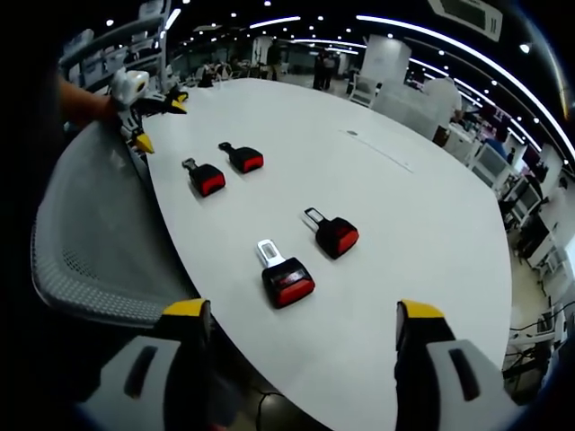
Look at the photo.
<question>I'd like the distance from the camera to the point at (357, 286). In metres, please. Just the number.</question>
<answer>0.231</answer>
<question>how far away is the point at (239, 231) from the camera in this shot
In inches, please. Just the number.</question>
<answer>10.6</answer>
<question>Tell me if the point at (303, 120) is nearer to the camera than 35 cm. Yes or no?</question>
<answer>no</answer>
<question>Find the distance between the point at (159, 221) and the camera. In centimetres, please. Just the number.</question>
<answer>27.6</answer>
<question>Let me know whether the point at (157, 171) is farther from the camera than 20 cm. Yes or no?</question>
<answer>yes</answer>
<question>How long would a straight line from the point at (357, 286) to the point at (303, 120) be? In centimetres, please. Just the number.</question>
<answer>59.4</answer>
